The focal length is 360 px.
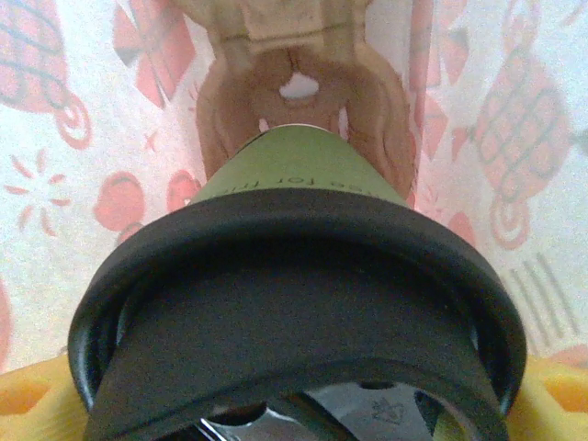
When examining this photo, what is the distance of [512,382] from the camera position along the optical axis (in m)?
0.070

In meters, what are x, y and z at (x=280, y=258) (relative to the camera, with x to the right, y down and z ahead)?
(-0.002, 0.006, 0.061)

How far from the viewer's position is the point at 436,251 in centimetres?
5.9

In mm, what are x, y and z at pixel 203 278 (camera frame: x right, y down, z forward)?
(-15, 9, 61)

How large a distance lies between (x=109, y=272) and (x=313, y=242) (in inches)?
1.37

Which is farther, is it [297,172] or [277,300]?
[297,172]

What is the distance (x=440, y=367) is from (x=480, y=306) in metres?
0.020

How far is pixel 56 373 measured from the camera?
73 mm

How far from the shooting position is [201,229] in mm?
58

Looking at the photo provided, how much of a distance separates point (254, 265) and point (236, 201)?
0.011 metres

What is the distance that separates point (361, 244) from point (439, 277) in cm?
1.6

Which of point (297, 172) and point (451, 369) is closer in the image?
point (451, 369)

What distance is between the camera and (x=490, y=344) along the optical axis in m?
0.072

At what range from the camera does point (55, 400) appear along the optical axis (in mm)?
64

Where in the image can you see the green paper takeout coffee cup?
[299,165]

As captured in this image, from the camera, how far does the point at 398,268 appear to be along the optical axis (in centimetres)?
6.5

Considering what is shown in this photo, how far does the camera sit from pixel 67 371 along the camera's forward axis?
74mm
